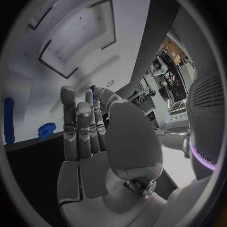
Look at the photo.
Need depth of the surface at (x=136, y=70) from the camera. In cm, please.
20 cm
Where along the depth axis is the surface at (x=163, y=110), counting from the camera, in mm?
2814 mm
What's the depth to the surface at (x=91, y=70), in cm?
9 cm
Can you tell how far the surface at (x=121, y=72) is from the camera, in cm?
15 cm
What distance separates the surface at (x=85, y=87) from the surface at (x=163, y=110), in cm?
392 cm
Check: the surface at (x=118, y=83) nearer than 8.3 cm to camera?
no
